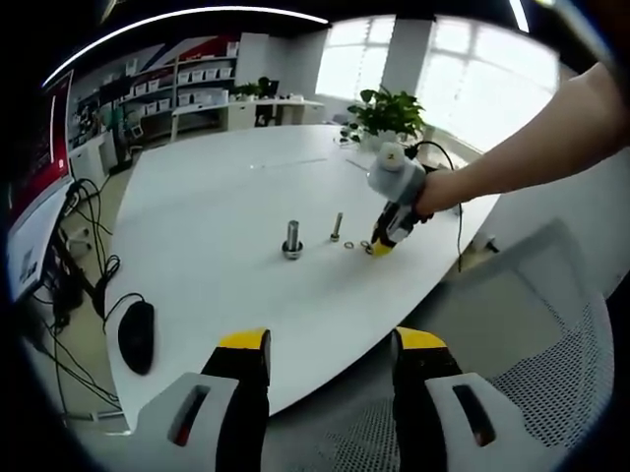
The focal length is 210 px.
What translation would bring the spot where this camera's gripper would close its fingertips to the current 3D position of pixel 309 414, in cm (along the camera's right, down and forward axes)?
(-2.1, 15.6, 5.6)

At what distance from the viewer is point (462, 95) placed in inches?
65.40

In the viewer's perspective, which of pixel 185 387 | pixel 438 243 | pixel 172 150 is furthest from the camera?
pixel 172 150

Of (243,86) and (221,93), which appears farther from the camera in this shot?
(243,86)

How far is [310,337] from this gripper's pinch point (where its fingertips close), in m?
0.155

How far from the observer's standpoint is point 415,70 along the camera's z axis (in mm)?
1903

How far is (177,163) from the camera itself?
1.925 feet

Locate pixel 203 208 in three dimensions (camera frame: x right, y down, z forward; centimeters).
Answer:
(-29.3, -7.0, 41.6)

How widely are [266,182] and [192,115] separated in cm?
513.6

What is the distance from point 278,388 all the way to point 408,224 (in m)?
0.294

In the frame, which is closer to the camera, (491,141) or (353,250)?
(353,250)

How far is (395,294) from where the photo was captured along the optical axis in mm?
331

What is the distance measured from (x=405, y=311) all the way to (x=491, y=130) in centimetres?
252.4

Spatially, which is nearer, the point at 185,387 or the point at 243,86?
the point at 185,387

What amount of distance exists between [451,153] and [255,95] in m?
3.062

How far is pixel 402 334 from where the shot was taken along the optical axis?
3.62 inches

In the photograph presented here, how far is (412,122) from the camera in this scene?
916mm

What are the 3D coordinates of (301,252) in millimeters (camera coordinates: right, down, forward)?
(-50, 24, 371)

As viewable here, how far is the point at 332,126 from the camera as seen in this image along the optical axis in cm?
131.6

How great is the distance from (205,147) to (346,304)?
2.821ft

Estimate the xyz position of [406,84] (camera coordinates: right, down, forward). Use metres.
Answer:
(1.042, -2.113, 2.113)

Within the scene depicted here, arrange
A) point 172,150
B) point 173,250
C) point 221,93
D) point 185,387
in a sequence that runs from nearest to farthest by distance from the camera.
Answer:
point 185,387
point 173,250
point 172,150
point 221,93

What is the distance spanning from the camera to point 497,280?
0.251 meters

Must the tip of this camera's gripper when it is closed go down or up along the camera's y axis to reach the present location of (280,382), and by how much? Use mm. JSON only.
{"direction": "down", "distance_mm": 121}

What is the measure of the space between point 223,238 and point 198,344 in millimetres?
209

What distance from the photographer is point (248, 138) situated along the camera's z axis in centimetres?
86.9

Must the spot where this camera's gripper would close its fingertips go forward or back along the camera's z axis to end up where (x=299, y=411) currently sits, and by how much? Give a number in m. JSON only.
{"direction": "forward", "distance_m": 0.057}
